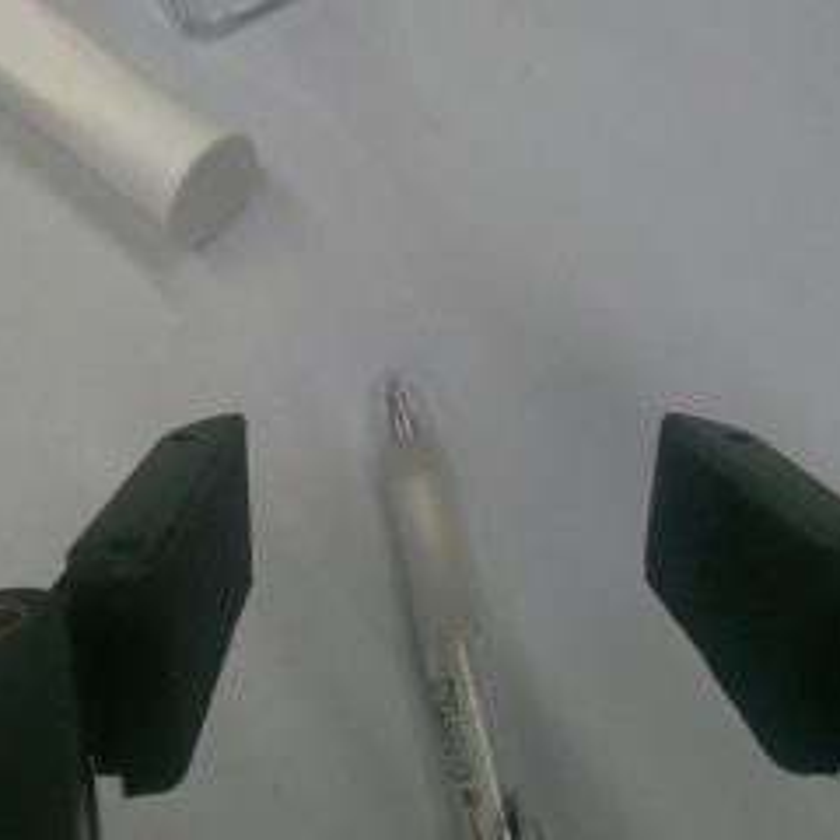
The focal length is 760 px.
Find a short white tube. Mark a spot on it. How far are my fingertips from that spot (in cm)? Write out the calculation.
Where the fingertips would meet: at (430, 464), depth ≈ 11.2 cm
Short white tube: at (89, 110), depth ≈ 15.2 cm
Ahead = object depth - fingertip depth = 15.2 - 11.2 = 4.0 cm
Right of the fingertips ≈ -6.5 cm
Down from the fingertips ≈ -6.9 cm
Distance = sqrt(ahead^2 + right^2 + down^2) = sqrt(4.0^2 + (-6.5)^2 + (-6.9)^2) = 10.3 cm
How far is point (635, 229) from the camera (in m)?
0.181
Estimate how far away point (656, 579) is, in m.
0.101
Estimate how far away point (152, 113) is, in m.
0.151
